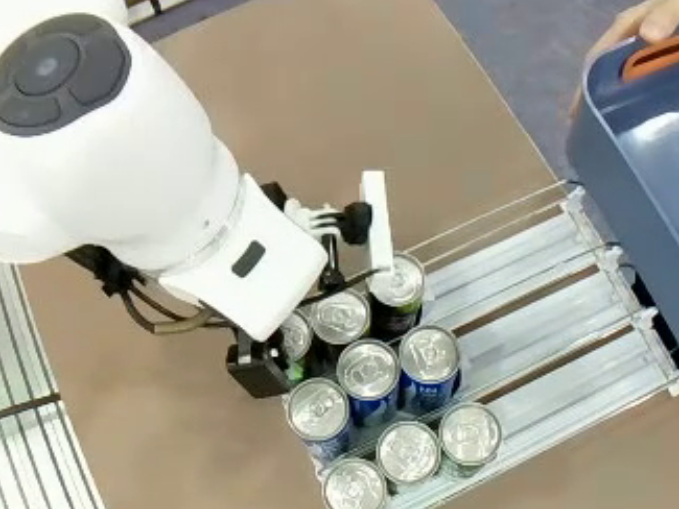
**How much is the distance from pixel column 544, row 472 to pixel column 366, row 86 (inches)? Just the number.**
19.2

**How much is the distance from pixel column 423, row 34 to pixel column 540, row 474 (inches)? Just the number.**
21.5

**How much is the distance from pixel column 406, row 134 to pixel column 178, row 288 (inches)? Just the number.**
19.3

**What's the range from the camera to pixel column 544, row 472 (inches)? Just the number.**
27.4

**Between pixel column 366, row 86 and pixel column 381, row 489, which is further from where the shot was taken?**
pixel column 366, row 86

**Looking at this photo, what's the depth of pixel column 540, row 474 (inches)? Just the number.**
27.4

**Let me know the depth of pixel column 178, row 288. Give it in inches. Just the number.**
16.7

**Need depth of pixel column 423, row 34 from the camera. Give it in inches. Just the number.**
36.0

